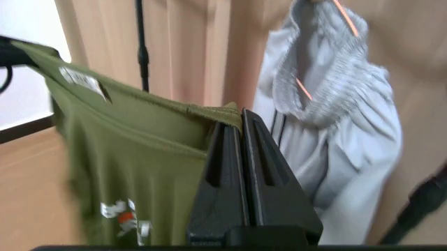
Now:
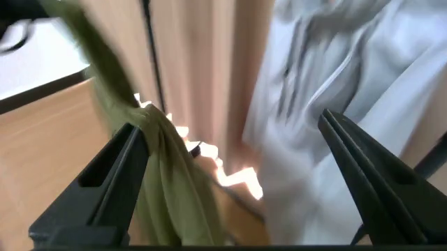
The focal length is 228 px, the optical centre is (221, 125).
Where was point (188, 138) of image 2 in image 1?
hidden
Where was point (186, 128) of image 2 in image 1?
hidden
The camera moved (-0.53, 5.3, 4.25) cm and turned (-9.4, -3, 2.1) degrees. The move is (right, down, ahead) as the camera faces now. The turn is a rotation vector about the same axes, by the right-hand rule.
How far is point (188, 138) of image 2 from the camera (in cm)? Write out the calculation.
Same point in image 1: hidden, so can't triangulate
Depth by eye: about 125.0 cm
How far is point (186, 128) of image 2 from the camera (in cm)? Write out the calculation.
Same point in image 1: hidden, so can't triangulate
Depth by eye: about 124.6 cm
